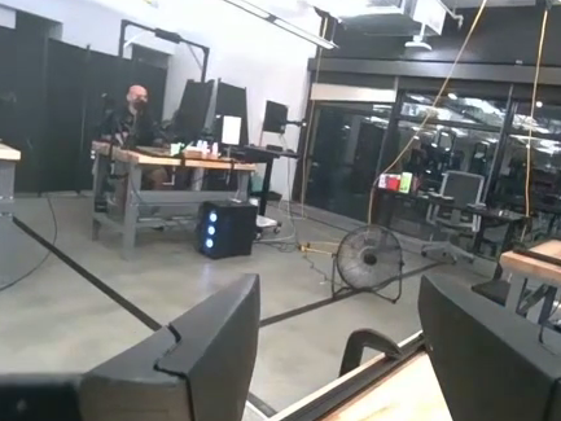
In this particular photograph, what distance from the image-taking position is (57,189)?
4589 millimetres

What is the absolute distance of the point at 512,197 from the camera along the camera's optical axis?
4121 mm

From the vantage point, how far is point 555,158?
3912 mm

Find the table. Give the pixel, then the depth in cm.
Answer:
(398, 417), 57.1 cm

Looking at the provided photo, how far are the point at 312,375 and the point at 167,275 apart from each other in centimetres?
150.1

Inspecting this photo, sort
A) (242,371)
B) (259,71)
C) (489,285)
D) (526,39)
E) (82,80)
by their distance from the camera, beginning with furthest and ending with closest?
(259,71) → (82,80) → (526,39) → (489,285) → (242,371)

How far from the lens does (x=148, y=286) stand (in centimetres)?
295.7

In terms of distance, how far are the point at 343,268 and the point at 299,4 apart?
3.259m

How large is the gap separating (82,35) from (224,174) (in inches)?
83.16

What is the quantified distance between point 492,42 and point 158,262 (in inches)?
154.43

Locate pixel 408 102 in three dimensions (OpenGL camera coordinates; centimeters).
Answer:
(148.5, 124.0, -477.5)

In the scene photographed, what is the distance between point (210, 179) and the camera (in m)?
3.837

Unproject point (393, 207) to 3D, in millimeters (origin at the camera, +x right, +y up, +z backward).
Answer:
(1242, 27, -4539)

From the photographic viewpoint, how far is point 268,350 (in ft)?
7.725

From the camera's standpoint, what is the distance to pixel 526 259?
1.741m

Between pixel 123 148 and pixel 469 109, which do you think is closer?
pixel 123 148

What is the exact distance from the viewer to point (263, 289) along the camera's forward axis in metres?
3.228

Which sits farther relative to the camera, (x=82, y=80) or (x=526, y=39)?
(x=82, y=80)
